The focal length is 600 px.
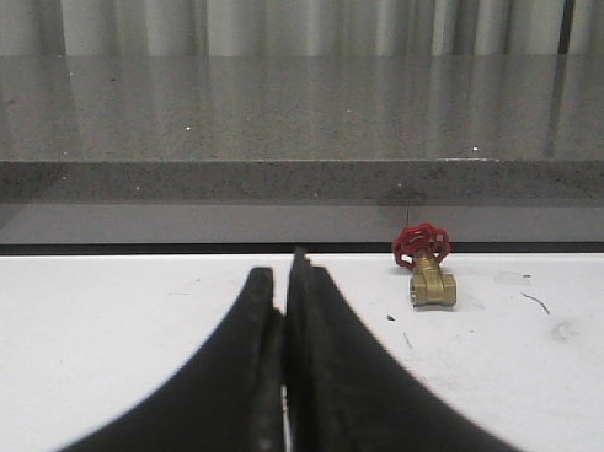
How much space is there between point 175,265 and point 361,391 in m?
0.51

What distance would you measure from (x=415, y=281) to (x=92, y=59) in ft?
2.76

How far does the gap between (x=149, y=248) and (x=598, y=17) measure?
3.239 feet

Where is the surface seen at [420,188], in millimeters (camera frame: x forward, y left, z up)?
(564, -110, 35)

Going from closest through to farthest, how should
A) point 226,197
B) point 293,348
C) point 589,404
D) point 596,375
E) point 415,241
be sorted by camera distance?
point 293,348 → point 589,404 → point 596,375 → point 415,241 → point 226,197

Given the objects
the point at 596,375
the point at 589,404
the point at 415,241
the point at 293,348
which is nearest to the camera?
the point at 293,348

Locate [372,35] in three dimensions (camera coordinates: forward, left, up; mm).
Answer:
(1138, -135, 368)

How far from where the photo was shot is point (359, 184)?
0.56 meters

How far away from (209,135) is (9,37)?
697 mm

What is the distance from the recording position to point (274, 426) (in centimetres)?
7.5

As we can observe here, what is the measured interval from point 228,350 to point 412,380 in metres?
0.03

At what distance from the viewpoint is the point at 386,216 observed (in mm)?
580

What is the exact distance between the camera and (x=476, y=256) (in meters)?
0.58

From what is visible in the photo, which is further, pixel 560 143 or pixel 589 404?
pixel 560 143

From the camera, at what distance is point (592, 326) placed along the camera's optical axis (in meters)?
0.48

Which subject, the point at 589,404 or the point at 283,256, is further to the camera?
the point at 283,256

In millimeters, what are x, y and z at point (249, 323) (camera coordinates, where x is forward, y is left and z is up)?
(100, 9, -16)

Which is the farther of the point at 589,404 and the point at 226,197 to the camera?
the point at 226,197

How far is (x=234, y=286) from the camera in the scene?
532 mm

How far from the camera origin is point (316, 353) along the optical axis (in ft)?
0.29

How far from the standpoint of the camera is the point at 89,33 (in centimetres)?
110.1

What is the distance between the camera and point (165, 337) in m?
0.47

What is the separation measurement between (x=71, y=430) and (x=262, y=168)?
0.27m
